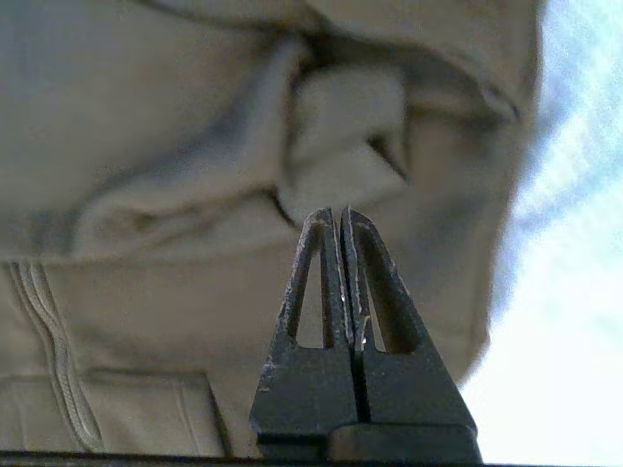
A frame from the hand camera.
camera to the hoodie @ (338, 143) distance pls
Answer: 0.187 meters
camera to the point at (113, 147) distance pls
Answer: 0.211 meters
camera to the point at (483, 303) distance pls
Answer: 0.214 meters
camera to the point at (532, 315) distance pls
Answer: 0.217 meters
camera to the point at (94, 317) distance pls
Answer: 0.261 meters
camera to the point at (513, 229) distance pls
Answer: 0.202 meters
